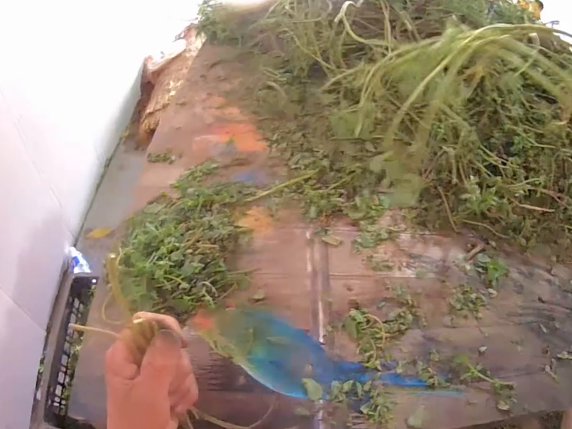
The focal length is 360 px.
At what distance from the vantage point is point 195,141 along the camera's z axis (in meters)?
0.50

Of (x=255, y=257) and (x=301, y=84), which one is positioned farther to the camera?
(x=301, y=84)

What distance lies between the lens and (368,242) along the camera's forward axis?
392mm

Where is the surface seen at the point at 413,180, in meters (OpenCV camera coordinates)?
(0.166, -0.047, 0.445)

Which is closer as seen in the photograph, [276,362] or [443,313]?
[276,362]

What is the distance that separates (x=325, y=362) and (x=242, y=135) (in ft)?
1.11

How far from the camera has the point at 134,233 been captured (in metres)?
0.38

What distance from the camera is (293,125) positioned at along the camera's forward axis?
517 mm

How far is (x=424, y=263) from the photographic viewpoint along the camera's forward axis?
377mm

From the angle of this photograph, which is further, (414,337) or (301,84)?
(301,84)

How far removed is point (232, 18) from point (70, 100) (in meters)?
0.96

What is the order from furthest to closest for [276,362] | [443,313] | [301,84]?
[301,84]
[443,313]
[276,362]

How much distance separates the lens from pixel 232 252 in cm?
36.2

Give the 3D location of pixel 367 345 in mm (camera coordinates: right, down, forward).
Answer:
(75, 120, 308)

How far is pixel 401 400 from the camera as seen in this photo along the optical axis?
27.2 cm

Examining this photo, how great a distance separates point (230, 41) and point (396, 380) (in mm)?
717

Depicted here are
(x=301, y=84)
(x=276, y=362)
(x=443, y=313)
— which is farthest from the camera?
(x=301, y=84)

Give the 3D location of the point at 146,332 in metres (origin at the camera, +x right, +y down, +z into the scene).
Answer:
(-0.098, 0.080, 0.226)

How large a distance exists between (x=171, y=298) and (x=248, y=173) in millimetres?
196

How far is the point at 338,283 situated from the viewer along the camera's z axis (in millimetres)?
355

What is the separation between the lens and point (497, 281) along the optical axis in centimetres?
36.8

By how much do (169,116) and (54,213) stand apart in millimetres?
878

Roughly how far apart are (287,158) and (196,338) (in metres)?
0.26
